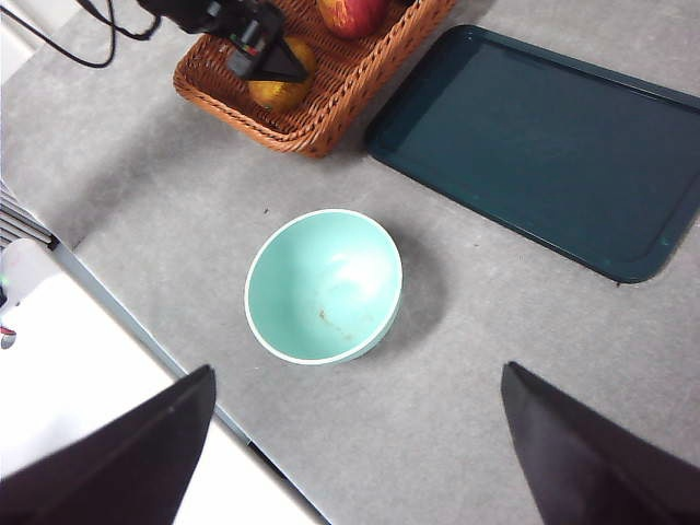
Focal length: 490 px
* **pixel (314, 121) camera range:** 41 centimeters.
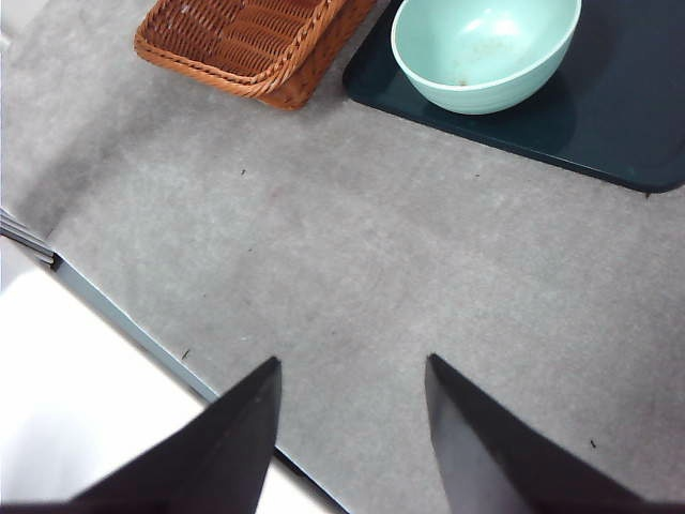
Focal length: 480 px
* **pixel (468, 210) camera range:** 33 centimeters.
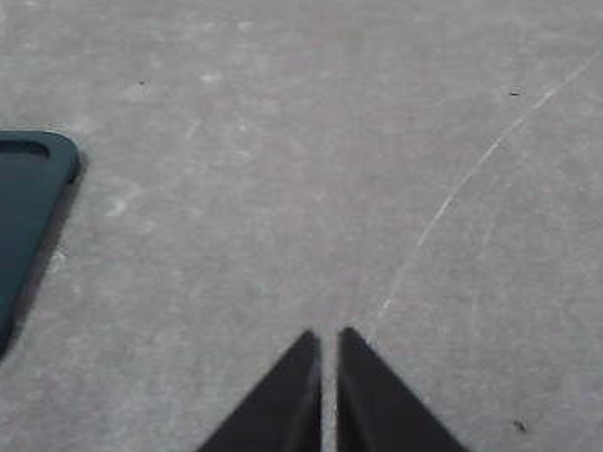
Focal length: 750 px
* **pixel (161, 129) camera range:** 40 centimeters.
